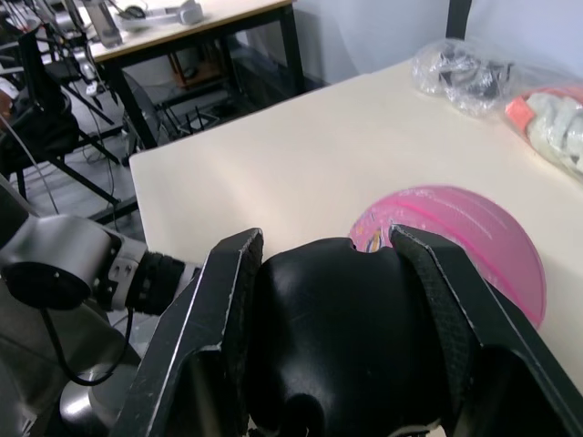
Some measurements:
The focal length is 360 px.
When you look at this picture and think about how far things are from the camera, which would you say is nearer, the point at (x=47, y=234) or the point at (x=527, y=123)? Use a full sentence.
Between the point at (x=47, y=234) and the point at (x=527, y=123), the one more in the foreground is the point at (x=47, y=234).
Can you tell if the point at (x=142, y=168) is closer to the camera than the point at (x=513, y=228)?
no
Distance of the point at (x=545, y=175) from the lens in inches? Use a full sentence.
In camera coordinates, the point at (x=545, y=175) has a depth of 21 inches.
Which sits closer to the camera, the point at (x=500, y=84) or the point at (x=318, y=285), in this frame? Use a full sentence.
The point at (x=500, y=84) and the point at (x=318, y=285) differ in depth, and the closer of them is the point at (x=318, y=285).
What's the spatial distance between the point at (x=318, y=285) and the point at (x=142, y=168) in inches? Use a full sentence.
In the real scene, the point at (x=318, y=285) and the point at (x=142, y=168) are separated by 30 inches, point to point.
How far apart, point to point, are the point at (x=47, y=234) and the point at (x=500, y=84) in inches? Use a full sentence.
The straight-line distance between the point at (x=47, y=234) and the point at (x=500, y=84) is 30 inches.
How far do you reckon the point at (x=545, y=175) is from the point at (x=527, y=123) in inches? Use a full sentence.
The direct distance between the point at (x=545, y=175) and the point at (x=527, y=123) works out to 4 inches.
